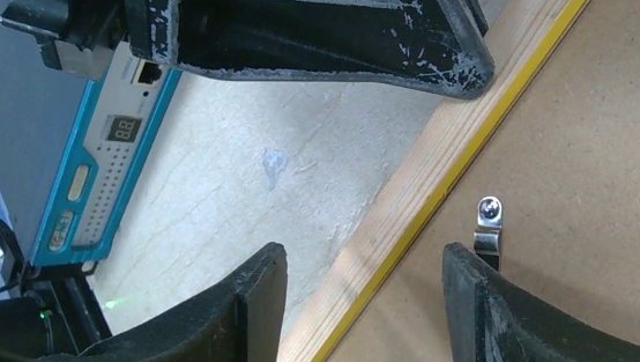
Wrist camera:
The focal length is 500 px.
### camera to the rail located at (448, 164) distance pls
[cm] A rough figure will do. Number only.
14

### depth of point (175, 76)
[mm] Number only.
275

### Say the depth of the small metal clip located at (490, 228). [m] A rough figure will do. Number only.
0.14

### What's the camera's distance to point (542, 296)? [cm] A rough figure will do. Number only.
13

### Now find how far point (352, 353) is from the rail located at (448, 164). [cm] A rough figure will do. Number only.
8

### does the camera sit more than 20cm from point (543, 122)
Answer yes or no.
No

